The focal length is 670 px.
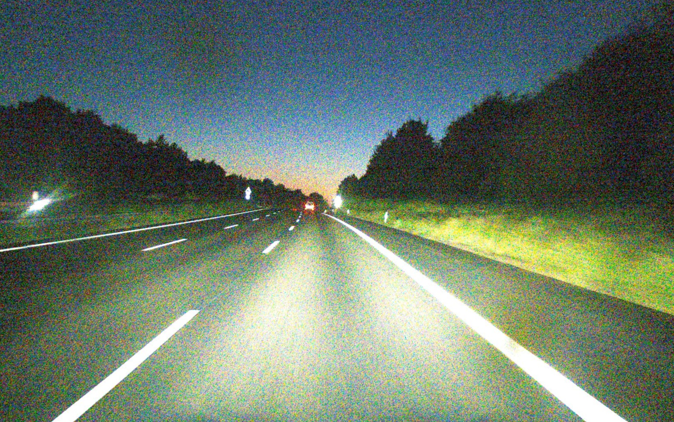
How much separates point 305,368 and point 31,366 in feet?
8.34

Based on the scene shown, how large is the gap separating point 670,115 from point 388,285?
9949 millimetres

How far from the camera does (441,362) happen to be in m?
6.57

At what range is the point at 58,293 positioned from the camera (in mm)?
11142

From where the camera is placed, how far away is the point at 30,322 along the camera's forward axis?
336 inches

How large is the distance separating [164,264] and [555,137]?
64.6ft

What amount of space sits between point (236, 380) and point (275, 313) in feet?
11.9

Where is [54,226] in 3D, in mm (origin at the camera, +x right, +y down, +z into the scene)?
(-11952, 613, 28341)

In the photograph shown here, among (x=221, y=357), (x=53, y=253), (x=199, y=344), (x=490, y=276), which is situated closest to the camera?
(x=221, y=357)

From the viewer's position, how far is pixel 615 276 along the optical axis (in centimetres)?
1324

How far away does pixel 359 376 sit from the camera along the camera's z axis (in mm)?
5994

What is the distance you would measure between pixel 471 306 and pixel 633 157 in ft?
44.1

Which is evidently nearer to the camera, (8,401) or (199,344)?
(8,401)

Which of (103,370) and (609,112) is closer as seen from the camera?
(103,370)

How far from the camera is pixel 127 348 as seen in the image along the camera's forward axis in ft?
23.0

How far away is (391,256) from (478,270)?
4288 mm

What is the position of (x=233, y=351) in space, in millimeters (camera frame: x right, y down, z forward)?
(-1071, 1385, 6967)

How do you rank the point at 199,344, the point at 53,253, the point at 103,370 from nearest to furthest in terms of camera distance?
the point at 103,370 < the point at 199,344 < the point at 53,253

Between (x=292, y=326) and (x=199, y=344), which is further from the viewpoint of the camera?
(x=292, y=326)

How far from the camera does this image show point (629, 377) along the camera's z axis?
19.6ft

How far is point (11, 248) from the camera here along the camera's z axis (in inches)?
809

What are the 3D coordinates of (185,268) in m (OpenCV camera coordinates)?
(-3.51, 1.26, 15.53)

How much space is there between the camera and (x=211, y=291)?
11664 mm
